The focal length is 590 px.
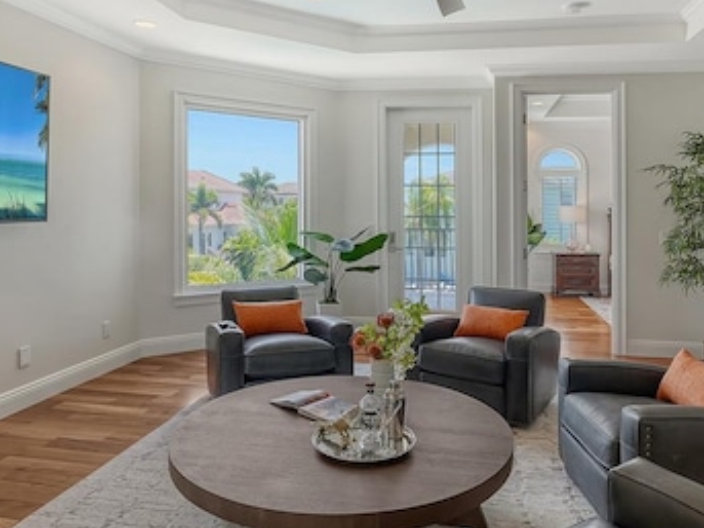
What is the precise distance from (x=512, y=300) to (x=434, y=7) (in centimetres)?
230

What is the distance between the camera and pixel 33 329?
418cm

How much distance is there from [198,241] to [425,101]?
8.99 ft

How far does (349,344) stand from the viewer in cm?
416

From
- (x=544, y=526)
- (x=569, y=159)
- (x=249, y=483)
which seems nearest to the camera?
(x=249, y=483)

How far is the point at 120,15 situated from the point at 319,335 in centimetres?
271

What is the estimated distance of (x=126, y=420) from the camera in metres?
3.87

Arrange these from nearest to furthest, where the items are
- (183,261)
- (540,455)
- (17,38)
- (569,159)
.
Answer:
(540,455)
(17,38)
(183,261)
(569,159)

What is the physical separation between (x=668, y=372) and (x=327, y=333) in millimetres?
2180

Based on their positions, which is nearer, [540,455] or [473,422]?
[473,422]

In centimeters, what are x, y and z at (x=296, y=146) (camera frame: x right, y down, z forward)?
(-58, -124, 620)

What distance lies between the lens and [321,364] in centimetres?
397

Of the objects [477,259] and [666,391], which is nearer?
[666,391]

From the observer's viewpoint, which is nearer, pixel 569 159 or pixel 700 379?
pixel 700 379

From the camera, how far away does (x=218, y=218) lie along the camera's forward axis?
19.4ft

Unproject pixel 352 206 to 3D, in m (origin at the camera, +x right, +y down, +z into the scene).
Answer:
(0.01, -0.63, 6.34)

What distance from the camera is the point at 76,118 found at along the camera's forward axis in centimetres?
451

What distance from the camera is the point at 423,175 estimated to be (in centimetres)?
636

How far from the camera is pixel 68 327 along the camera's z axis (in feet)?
14.9

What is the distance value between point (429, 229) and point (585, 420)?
3930 millimetres

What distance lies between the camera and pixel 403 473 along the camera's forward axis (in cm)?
212

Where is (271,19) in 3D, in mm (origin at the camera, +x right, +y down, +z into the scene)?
(-625, -1931, 4620)

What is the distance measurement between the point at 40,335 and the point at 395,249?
347 cm
